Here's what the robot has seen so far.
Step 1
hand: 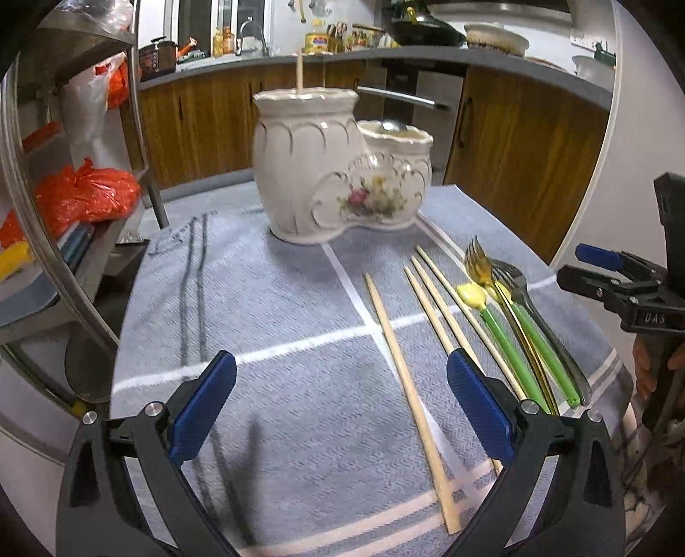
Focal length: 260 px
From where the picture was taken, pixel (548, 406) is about 12.7 cm away.
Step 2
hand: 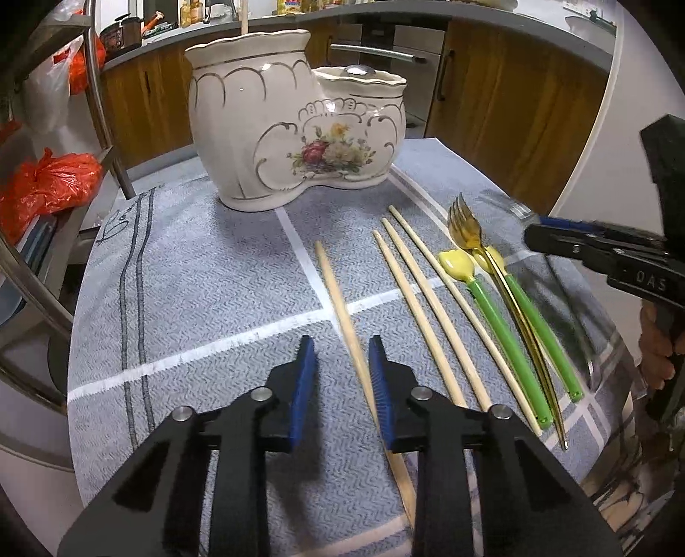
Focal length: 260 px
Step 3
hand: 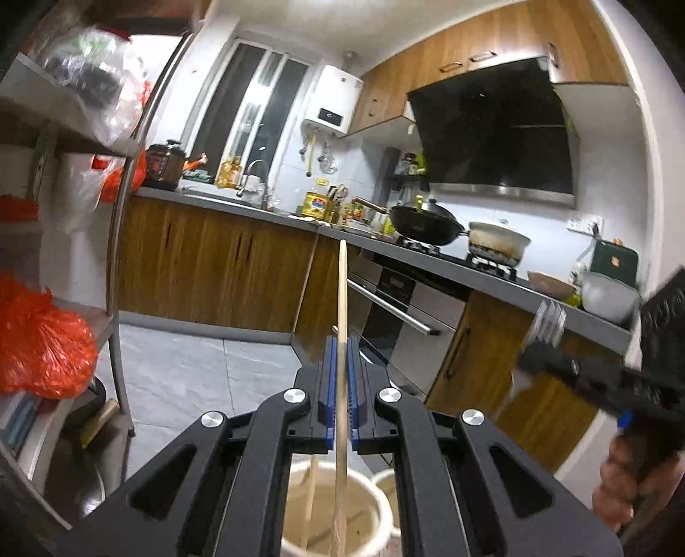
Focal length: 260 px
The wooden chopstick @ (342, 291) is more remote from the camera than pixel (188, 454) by 10.0 cm.
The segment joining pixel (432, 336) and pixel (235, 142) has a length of 192.5 cm.
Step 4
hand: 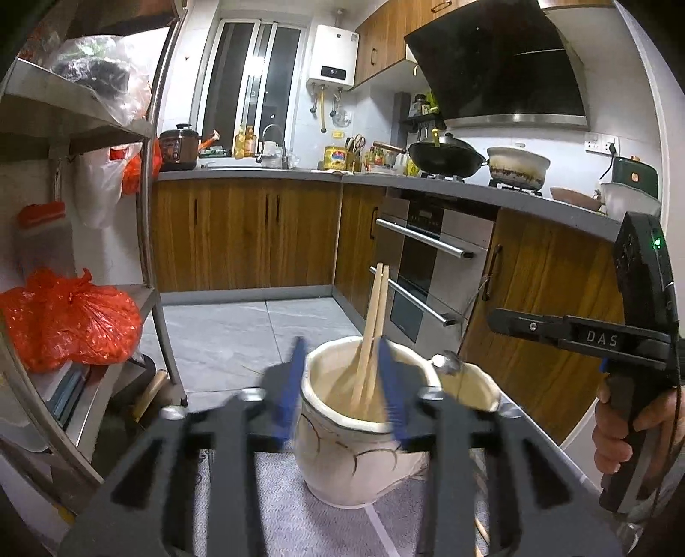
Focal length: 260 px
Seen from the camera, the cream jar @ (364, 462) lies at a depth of 11.9 cm.
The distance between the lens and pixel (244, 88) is 157.4 cm.
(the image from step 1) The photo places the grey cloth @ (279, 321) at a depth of 17.6 cm.
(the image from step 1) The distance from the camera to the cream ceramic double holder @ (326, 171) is 18.5 cm.
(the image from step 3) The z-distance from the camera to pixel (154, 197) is 106.4 cm.
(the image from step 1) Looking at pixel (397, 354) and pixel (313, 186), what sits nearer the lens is pixel (397, 354).
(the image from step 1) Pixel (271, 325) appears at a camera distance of 17.4 cm.
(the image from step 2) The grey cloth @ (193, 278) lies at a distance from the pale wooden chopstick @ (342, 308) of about 9.7 cm.
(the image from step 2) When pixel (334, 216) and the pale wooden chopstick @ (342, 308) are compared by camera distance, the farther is pixel (334, 216).
